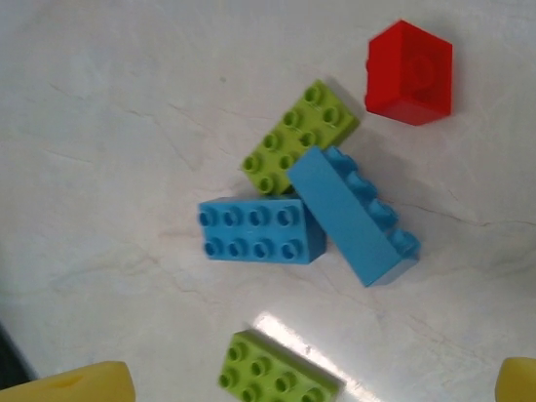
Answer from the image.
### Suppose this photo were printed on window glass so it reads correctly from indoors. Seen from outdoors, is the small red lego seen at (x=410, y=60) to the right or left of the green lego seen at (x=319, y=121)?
left

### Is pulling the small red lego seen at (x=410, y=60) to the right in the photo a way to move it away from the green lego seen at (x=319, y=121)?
yes

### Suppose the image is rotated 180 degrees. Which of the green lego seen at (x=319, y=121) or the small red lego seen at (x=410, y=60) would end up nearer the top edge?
the green lego

